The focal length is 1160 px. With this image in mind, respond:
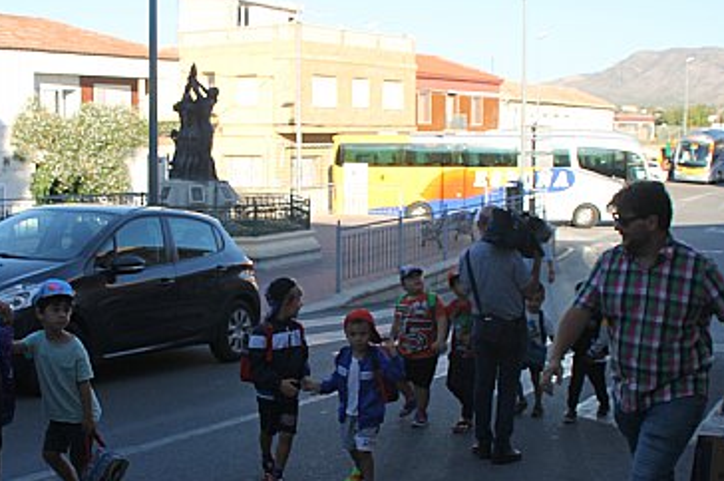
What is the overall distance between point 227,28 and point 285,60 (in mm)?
3755

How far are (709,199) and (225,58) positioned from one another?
23.6 meters

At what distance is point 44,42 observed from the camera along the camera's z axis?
4090cm

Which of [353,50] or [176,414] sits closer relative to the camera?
[176,414]

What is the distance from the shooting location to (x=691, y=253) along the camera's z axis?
4779mm

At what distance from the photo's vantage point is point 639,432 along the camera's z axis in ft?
15.9

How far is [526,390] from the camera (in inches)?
416

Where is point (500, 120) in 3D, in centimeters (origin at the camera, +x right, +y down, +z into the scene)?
(857, -748, 7289)

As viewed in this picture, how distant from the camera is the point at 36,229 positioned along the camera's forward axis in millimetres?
10144

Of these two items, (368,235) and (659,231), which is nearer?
(659,231)

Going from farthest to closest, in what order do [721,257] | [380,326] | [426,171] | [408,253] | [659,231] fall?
1. [426,171]
2. [721,257]
3. [408,253]
4. [380,326]
5. [659,231]

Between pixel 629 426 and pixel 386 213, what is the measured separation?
3721 cm

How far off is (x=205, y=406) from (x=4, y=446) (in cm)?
200

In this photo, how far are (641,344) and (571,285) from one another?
15.2 meters

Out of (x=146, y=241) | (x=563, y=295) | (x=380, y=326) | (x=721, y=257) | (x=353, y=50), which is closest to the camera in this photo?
(x=146, y=241)

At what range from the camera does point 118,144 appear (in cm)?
3799

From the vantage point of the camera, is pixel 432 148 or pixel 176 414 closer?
pixel 176 414

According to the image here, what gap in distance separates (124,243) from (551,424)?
3947 mm

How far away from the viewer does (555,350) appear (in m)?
5.08

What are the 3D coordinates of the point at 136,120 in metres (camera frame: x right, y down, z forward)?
(-7.59, -4.05, 38.83)

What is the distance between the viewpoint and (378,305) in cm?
1824

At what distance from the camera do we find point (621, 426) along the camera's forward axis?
196 inches

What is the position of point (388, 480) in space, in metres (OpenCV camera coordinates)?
(0.16, 1.45, 7.06)
